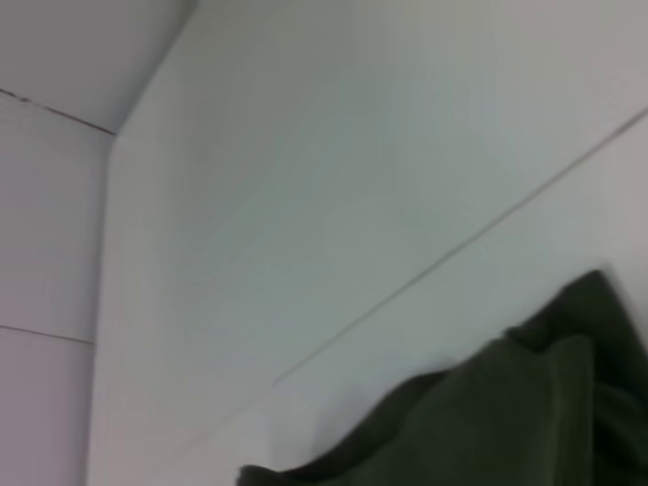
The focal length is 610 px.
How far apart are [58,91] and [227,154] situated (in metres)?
0.446

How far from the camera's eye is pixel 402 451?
1.064 ft

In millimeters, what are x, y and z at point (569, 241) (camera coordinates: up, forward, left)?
(1, 285, -111)

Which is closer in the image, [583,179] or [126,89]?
[583,179]

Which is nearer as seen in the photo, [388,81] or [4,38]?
[388,81]

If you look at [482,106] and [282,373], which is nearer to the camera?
[482,106]

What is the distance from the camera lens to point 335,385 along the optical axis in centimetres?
39.6

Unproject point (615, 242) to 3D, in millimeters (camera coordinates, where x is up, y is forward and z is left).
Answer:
(1, 267, -123)

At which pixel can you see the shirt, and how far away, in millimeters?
[486,415], 289 millimeters

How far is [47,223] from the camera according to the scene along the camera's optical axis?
888 millimetres

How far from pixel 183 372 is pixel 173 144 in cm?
32.3

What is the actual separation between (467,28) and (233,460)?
0.352 m

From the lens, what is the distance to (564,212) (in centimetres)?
29.1

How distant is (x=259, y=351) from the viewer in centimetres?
48.5

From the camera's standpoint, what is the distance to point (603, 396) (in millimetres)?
249

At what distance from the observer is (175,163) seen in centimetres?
75.9

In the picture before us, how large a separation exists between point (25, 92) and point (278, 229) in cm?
62.3

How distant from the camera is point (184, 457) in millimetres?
543
